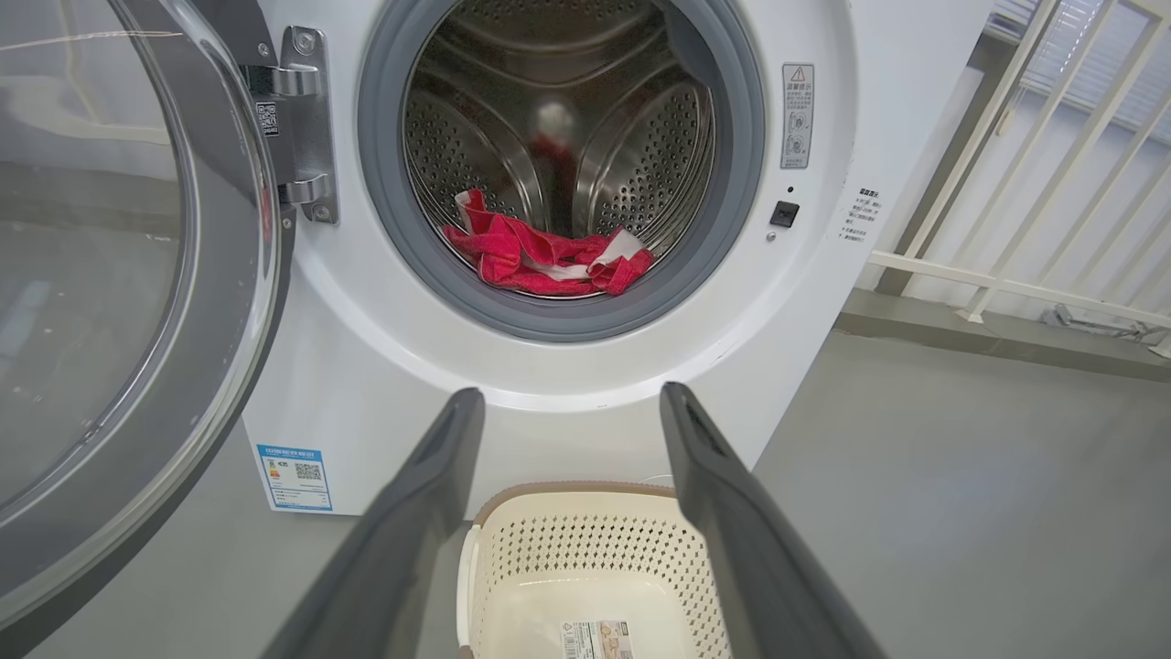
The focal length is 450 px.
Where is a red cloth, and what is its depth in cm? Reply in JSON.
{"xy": [534, 262], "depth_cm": 47.4}
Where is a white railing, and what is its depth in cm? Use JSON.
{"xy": [1043, 289], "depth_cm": 121.0}
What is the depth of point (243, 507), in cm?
50.7
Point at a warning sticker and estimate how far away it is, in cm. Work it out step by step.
Pixel: (799, 71)
Edges: (796, 168), (799, 64)
Apparent span = √((799 - 796)² + (168 - 64)²) = 104 px
Actual span ≈ 7.7 cm
Depth = focal length × actual span / apparent span = 450 × 7.7 / 104 = 33.3 cm
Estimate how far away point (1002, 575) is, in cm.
63.1
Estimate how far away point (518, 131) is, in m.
0.61
